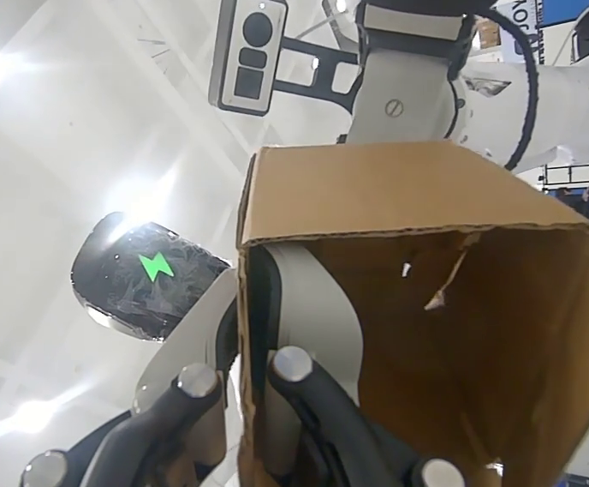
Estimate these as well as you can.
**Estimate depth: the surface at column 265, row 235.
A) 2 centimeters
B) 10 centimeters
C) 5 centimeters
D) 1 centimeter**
B

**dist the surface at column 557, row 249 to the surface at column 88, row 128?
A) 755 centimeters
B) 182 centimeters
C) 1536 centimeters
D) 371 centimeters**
D

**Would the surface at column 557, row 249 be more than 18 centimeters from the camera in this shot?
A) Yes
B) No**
B

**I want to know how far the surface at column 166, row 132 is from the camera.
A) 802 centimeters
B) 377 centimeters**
B

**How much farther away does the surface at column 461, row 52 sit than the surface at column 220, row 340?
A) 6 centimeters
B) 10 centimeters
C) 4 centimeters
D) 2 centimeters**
B

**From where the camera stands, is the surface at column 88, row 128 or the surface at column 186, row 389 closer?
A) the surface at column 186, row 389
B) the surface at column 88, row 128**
A

